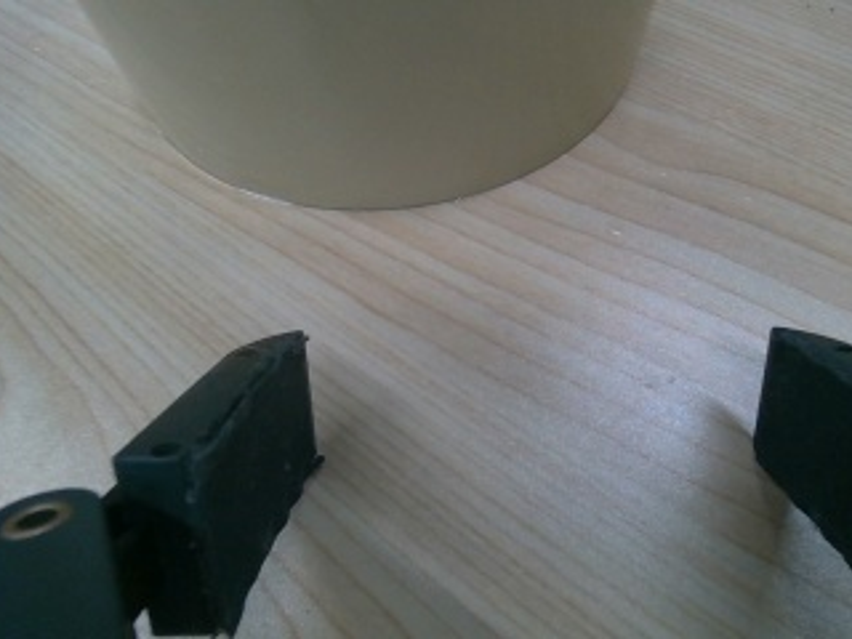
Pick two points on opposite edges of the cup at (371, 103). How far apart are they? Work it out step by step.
Actual size: about 10.5 cm
Endpoints: (145, 103), (613, 103)
Apparent size = 613 - 145 = 468 px
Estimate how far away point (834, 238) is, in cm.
12.4
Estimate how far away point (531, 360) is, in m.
0.110
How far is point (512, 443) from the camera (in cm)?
10.2
